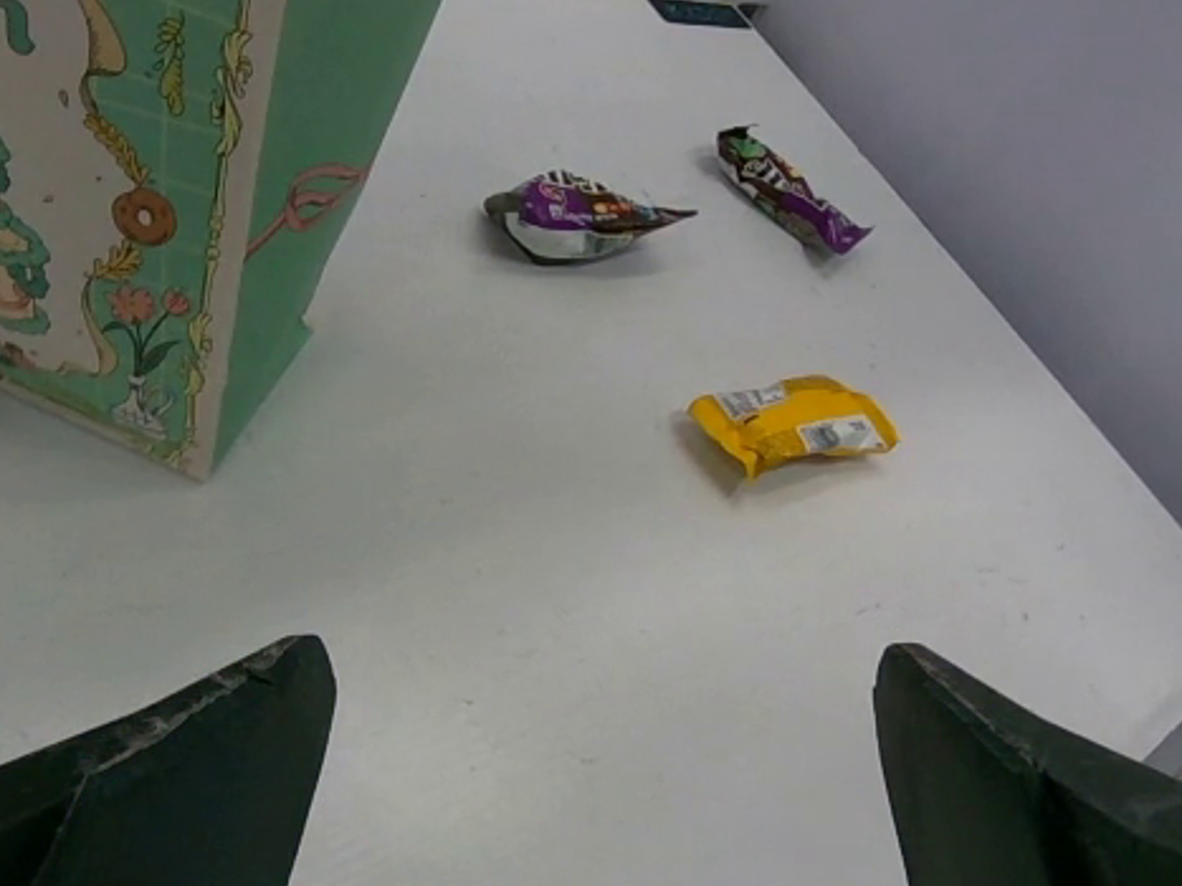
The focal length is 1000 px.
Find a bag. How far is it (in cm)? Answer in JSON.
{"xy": [110, 137], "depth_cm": 29.9}
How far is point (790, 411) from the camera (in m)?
0.556
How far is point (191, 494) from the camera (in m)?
0.406
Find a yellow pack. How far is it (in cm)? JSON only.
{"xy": [801, 416], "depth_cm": 55.8}
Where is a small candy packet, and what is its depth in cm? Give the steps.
Position in the image: (565, 218)
Edge pixels: (574, 175), (606, 255)
Apparent size = sqrt((606 - 574)^2 + (255 - 175)^2) = 86 px
Actual size ≈ 4.8 cm
Depth = focal length * actual size / apparent size = 1000 * 4.8 / 86 = 55.8 cm
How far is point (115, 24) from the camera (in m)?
0.274
